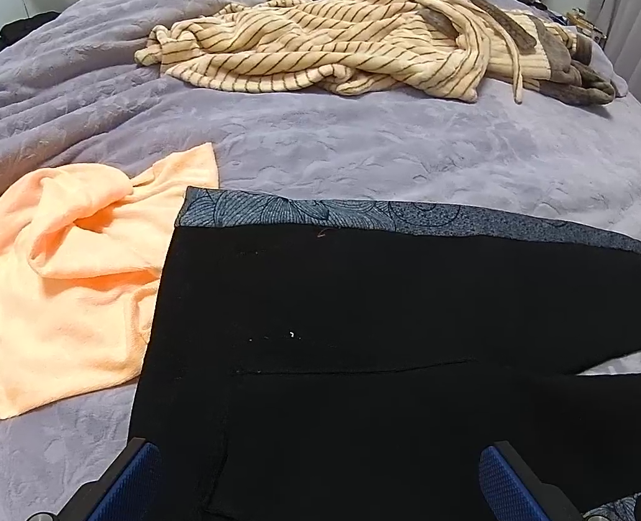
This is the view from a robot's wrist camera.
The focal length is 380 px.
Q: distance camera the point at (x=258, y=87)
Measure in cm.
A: 52.3 cm
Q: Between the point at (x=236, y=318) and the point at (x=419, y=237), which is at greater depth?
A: The point at (x=419, y=237)
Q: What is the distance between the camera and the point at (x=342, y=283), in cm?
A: 32.2 cm
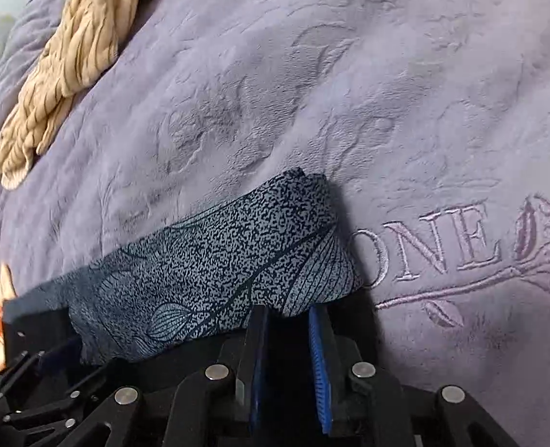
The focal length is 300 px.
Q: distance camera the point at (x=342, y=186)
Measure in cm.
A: 12.9 cm
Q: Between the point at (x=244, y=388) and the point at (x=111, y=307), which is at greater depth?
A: The point at (x=111, y=307)
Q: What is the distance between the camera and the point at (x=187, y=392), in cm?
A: 6.7 cm
